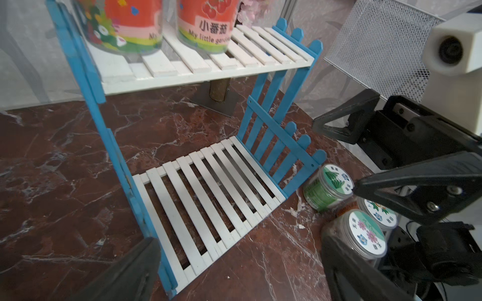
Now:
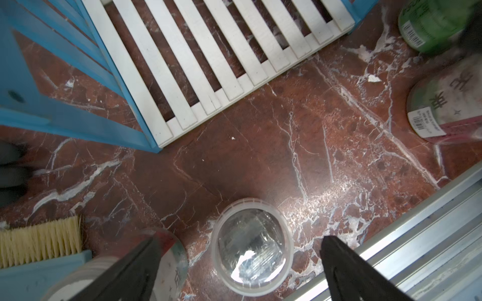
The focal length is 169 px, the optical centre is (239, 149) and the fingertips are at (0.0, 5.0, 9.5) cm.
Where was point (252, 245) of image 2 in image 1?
out of view
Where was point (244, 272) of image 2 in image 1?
out of view
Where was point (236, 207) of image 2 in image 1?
out of view
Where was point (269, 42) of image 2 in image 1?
[245, 208]
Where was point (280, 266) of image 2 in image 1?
out of view
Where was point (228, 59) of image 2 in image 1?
[222, 218]
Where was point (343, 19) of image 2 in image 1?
[280, 196]
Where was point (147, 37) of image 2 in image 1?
[173, 205]
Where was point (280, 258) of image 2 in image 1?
out of view
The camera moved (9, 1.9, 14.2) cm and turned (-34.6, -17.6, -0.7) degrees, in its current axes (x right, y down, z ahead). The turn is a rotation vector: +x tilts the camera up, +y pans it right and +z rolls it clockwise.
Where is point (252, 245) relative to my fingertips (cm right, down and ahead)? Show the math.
Match in image 1: out of view, so can't triangulate
Estimated depth ≈ 14.0 cm
Right of the camera ≈ 1.0 cm
Down from the camera ≈ 7.4 cm
Offset = (right, down, depth) - fingertips = (1.0, 7.4, 14.0) - (0.0, 5.0, 9.5) = (1.0, 2.4, 4.5) cm
If I closed now, would that point be between the fingertips? no
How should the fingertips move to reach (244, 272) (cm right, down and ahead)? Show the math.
Match in image 1: out of view, so can't triangulate
Estimated depth ≈ 13.6 cm
Right of the camera ≈ 0.4 cm
Down from the camera ≈ 9.2 cm
Offset = (right, down, depth) - fingertips = (0.4, 9.2, 13.6) - (0.0, 5.0, 9.5) = (0.4, 4.2, 4.1) cm
If I closed now, would that point be between the fingertips? no
